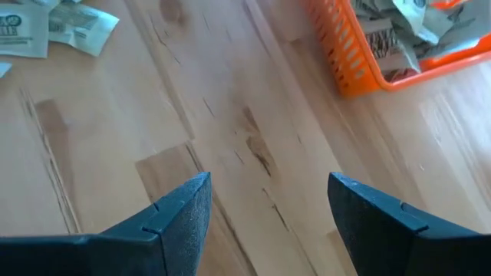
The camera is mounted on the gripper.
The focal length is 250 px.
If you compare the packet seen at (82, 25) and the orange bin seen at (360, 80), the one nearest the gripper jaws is the orange bin.
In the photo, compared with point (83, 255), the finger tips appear higher.
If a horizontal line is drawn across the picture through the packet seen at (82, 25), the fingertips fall below it.
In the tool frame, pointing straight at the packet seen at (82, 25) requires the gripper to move up.
